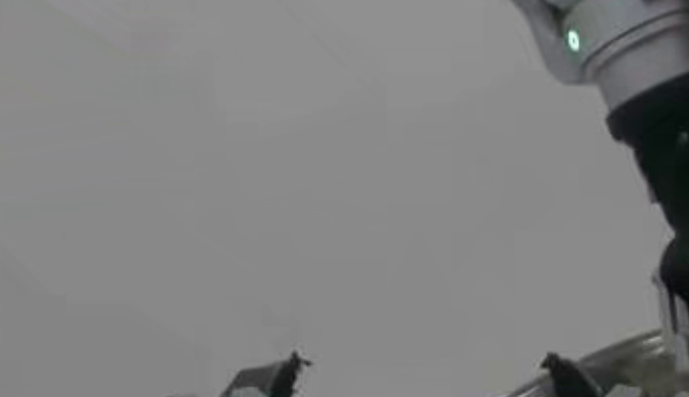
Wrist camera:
Estimate the true distance between the spot at pixel (363, 345) and the spot at pixel (597, 57). I need it in cm.
Around 47 centimeters

How far away from the viewer does the spot at pixel (117, 347) sit? I need it in cm.
Around 70 centimeters

Can you tell how far the spot at pixel (397, 31) is from the camera? I need it in cm.
Around 78 centimeters

What's the z-distance of the spot at pixel (475, 321) from the camera? I need it in cm.
Around 72 centimeters

